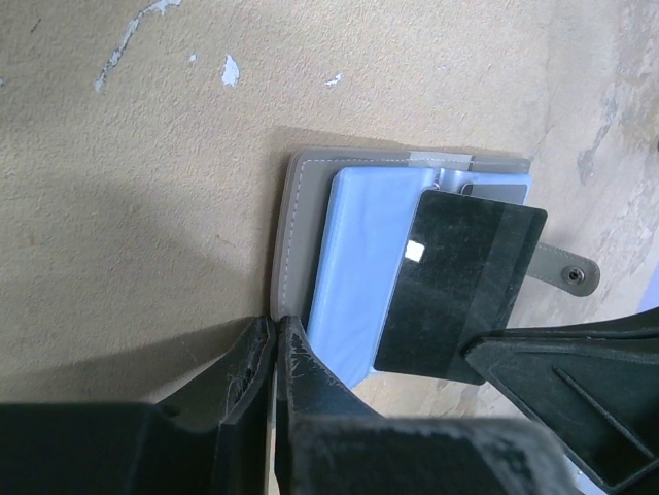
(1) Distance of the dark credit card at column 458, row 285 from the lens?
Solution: approx. 18.9 cm
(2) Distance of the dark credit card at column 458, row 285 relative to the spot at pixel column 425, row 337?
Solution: approx. 2.7 cm
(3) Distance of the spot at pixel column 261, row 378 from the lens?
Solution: approx. 9.2 cm
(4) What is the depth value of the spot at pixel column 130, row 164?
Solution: approx. 10.5 cm
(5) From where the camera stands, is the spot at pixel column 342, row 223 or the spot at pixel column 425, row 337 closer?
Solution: the spot at pixel column 342, row 223
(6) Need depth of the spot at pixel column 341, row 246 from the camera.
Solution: approx. 14.8 cm
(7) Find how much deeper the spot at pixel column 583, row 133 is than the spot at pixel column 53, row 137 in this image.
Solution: approx. 19.1 cm
